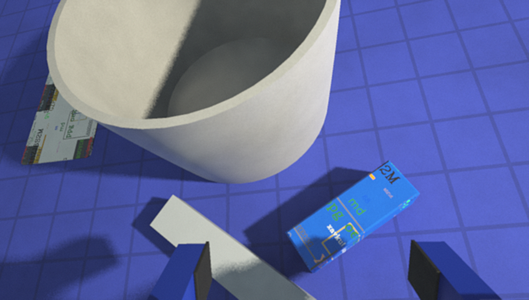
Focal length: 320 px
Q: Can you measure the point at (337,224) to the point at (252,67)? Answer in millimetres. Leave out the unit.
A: 113
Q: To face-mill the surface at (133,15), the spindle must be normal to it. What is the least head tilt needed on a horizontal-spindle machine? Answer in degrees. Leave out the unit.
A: 6
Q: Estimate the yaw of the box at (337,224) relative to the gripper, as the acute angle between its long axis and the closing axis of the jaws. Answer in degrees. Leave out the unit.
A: 32
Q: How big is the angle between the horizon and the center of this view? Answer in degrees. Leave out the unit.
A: 63
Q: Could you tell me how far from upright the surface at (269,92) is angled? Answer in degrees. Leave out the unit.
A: 4
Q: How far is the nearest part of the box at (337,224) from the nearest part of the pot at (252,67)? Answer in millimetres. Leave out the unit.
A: 30
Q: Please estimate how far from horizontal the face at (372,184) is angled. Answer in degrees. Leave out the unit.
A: 0
